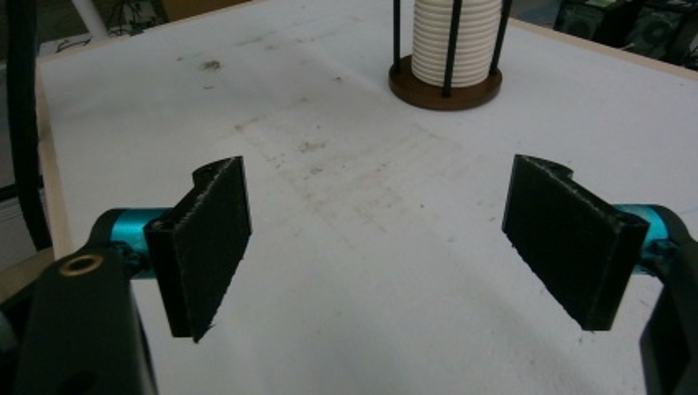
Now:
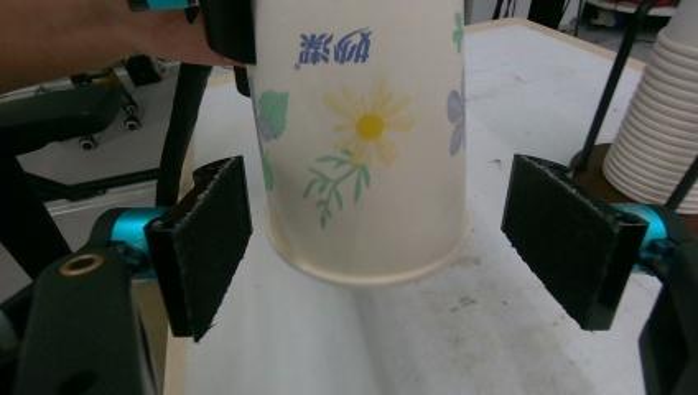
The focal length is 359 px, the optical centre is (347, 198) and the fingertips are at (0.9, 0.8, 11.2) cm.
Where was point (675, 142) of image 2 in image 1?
[439, 31]
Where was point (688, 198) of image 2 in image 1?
[456, 74]
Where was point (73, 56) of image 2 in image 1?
out of view
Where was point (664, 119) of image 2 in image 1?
[431, 16]
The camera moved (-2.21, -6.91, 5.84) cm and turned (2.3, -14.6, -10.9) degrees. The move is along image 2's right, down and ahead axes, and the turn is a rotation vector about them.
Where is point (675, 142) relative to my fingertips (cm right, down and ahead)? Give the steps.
Match in image 1: (439, 31)
Lens distortion: small
Corrected for the turn = (439, 31) rotated by (-2.3, 14.6, 10.9) degrees = (576, 61)
Disparity in x = 576 - 675 = -99 px
Pixels from centre = 576 - 347 = 229 px
Depth = (focal length * move right - pixels from centre * move ahead) / disparity = (359 * (-2.21) - 229 * 5.84) / (-99) = (-793.39 - 1337.36) / (-99) = -2130.75 / (-99) = 21.5 cm
Right of the camera ≈ 19.9 cm
Down from the camera ≈ -3.4 cm
From the fingertips = (right, down, depth) - fingertips = (19.9, -3.4, 21.5) - (0.9, 0.8, 11.2) = (19.0, -4.2, 10.3) cm
Between the fingers? no
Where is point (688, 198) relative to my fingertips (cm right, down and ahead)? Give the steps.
Match in image 1: (456, 74)
Lens distortion: small
Corrected for the turn = (456, 74) rotated by (-2.3, 14.6, 10.9) degrees = (588, 110)
Disparity in x = 588 - 688 = -100 px
Pixels from centre = 588 - 347 = 241 px
Depth = (focal length * move right - pixels from centre * move ahead) / disparity = (359 * (-2.21) - 241 * 5.84) / (-100) = (-793.39 - 1407.44) / (-100) = -2200.83 / (-100) = 22.0 cm
Right of the camera ≈ 21.2 cm
Down from the camera ≈ 0.0 cm
From the fingertips = (right, down, depth) - fingertips = (21.2, 0.0, 22.0) - (0.9, 0.8, 11.2) = (20.3, -0.8, 10.8) cm
Between the fingers? no
